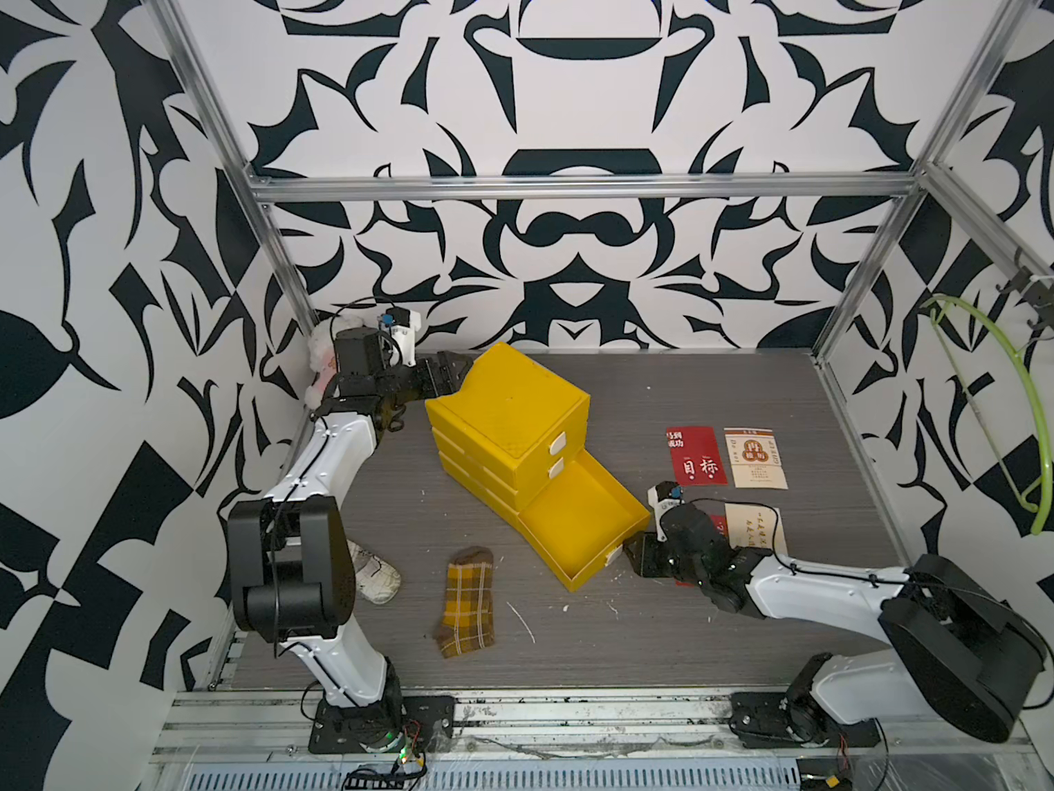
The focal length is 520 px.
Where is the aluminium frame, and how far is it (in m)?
(922, 183), 0.911 m
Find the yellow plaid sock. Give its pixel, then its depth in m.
(468, 624), 0.833 m
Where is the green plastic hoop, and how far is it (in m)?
(1050, 467), 0.674 m
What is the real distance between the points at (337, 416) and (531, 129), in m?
0.58
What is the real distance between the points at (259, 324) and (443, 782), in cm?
84.7
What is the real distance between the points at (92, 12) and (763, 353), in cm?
129.6
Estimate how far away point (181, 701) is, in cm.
77.9
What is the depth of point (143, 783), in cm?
71.5
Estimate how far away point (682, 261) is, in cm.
109.6
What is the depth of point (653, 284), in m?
1.14
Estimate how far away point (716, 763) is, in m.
0.73
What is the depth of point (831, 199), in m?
0.98
